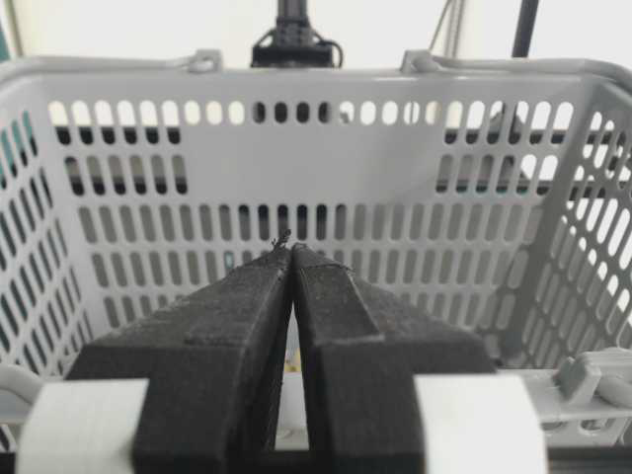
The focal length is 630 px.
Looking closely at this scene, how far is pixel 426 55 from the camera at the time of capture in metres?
0.394

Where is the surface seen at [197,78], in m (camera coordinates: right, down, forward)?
(-0.065, -0.095, 0.385)

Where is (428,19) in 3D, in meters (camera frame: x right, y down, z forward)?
(0.218, -0.377, 1.108)

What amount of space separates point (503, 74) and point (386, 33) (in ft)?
2.517

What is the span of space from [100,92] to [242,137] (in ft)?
0.305

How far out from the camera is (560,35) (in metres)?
1.210

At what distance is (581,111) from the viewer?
1.333 feet

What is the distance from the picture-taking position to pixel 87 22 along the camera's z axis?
3.695ft

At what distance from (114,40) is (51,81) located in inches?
32.43

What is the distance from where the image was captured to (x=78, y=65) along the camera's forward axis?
15.00 inches

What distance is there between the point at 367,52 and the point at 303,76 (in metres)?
0.784

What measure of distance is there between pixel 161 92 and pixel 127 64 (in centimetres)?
2.5

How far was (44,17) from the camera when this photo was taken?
1124 mm

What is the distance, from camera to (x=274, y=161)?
1.404ft

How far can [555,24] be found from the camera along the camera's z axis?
1.200 meters

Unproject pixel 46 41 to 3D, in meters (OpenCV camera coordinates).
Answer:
(-0.471, -0.350, 1.145)

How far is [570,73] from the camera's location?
1.291ft
